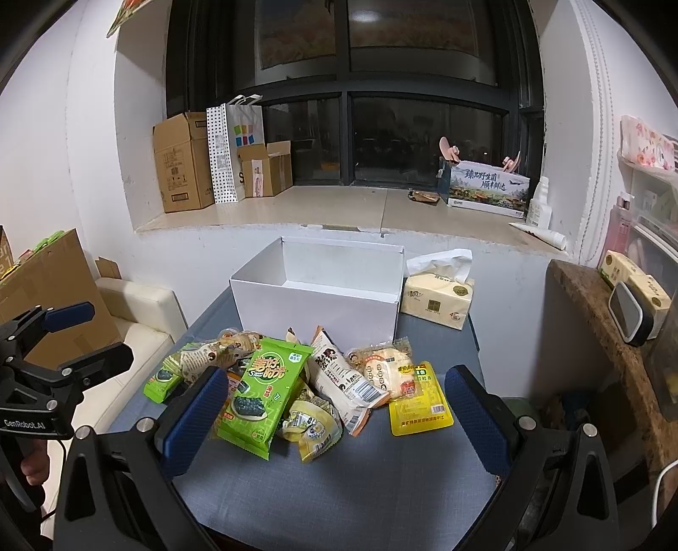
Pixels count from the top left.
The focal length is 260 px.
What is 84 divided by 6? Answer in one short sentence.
84 divided by 6 is 14.
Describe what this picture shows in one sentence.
Robot gripper jaws reach toward a table by a window, where a pile of packaged snacks sits in front of an empty white box and a pack of tissues.
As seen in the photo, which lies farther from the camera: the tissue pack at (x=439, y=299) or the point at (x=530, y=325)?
the point at (x=530, y=325)
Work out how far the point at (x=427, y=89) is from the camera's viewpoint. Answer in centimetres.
about 74.8 centimeters
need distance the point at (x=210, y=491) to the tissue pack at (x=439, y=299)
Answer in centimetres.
about 48.8 centimeters
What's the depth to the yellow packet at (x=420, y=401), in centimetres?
about 33.4 centimeters
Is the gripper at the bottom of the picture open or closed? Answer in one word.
Open
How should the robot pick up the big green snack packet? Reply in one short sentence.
Grip it gently by its edge so the contents aren't crushed.
